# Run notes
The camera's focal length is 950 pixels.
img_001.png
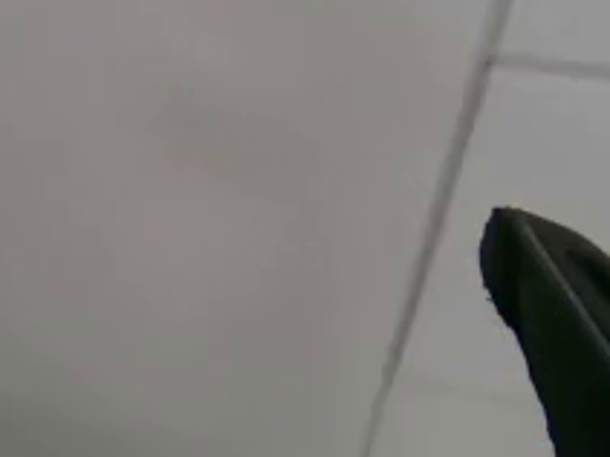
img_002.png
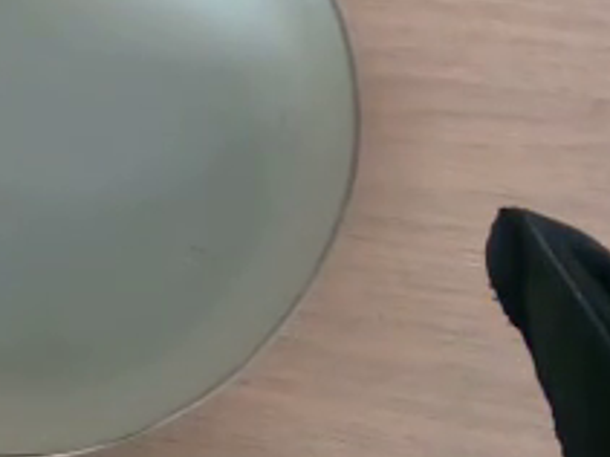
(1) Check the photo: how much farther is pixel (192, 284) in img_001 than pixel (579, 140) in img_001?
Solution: Approx. 7.2 cm
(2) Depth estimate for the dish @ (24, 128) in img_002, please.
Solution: Approx. 22.7 cm
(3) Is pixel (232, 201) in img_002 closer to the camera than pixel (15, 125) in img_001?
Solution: Yes
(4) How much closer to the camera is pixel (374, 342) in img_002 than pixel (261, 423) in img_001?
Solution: 35.7 cm
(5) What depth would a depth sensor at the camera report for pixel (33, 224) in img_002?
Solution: Approx. 21.8 cm
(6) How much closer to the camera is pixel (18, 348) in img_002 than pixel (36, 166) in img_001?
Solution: 25.5 cm
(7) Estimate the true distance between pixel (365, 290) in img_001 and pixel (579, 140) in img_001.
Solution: Approx. 12.3 cm
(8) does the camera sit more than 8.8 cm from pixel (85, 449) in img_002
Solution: Yes
